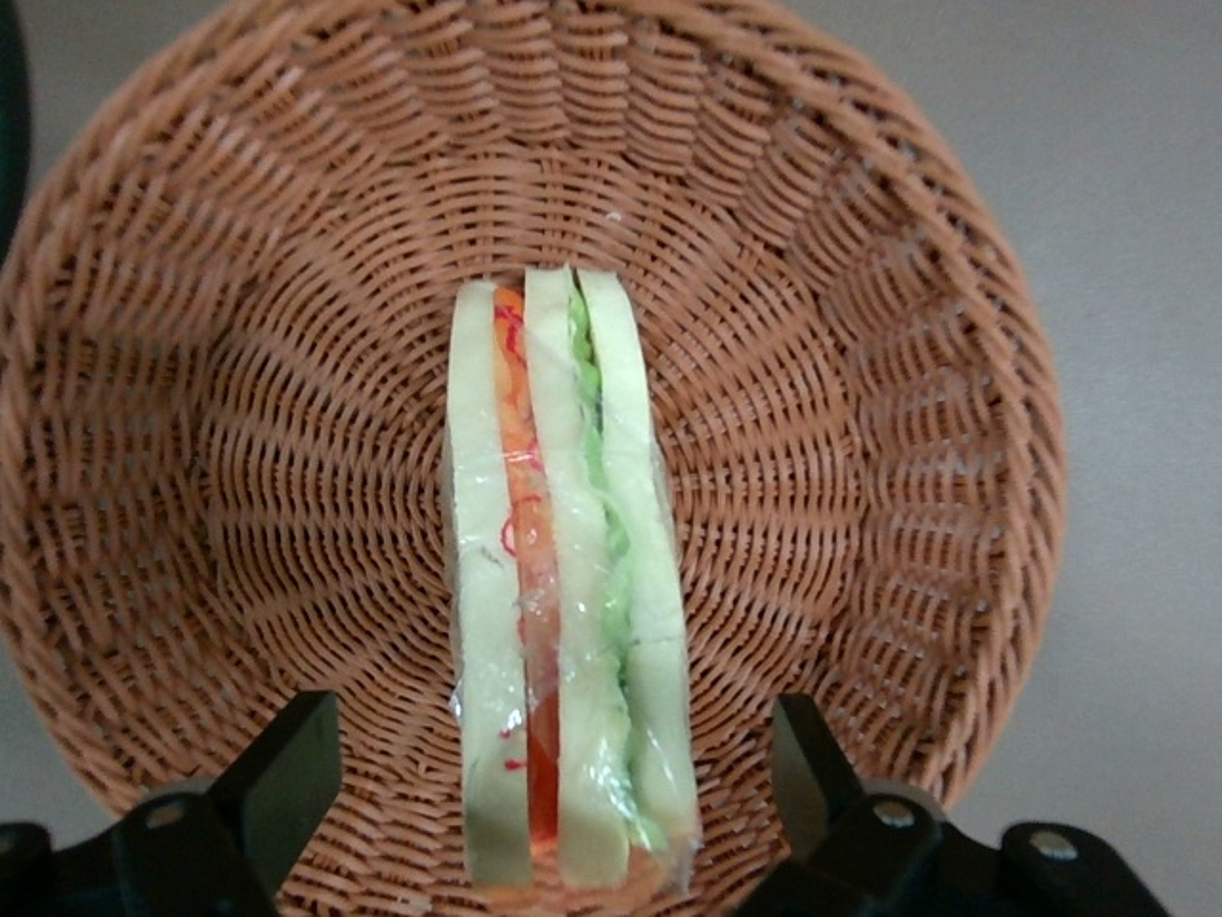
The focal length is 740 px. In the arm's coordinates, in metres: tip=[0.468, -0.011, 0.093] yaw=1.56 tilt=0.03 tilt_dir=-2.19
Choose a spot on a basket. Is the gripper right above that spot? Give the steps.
Basket: at (228, 384)
Where the gripper would land: (561, 705)
Gap right in the picture ≈ -0.115 m
Gap up in the picture ≈ 0.069 m
Picture right, in the arm's axes = (cos(yaw), sin(yaw)) = (cos(1.56), sin(1.56)) = (0.011, 1.000)
Picture up, in the arm's axes = (-sin(yaw), cos(yaw)) = (-1.000, 0.011)
Move = gap right * picture right + gap up * picture up = -0.115 * (0.011, 1.000) + 0.069 * (-1.000, 0.011) = (-0.070, -0.114) m
Goal = tip + move = (0.468, -0.011) + (-0.070, -0.114) = (0.398, -0.125) m
Length of the move = sqrt((-0.070)^2 + (-0.114)^2) = 0.134 m
Lined up (within 0.02 m)? 0.134 >= 0.02, so no
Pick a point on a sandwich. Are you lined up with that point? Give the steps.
Sandwich: at (562, 612)
Where the gripper would land: (561, 705)
Gap right in the picture ≈ 0.002 m
Gap up in the picture ≈ 0.025 m
Picture right, in the arm's axes = (cos(yaw), sin(yaw)) = (cos(1.56), sin(1.56)) = (0.011, 1.000)
Picture up, in the arm's axes = (-sin(yaw), cos(yaw)) = (-1.000, 0.011)
Move = gap right * picture right + gap up * picture up = 0.002 * (0.011, 1.000) + 0.025 * (-1.000, 0.011) = (-0.025, 0.002) m
Goal = tip + move = (0.468, -0.011) + (-0.025, 0.002) = (0.443, -0.009) m
Length of the move = sqrt((-0.025)^2 + 0.002^2) = 0.025 m
Lined up (within 0.02 m)? 0.025 >= 0.02, so no
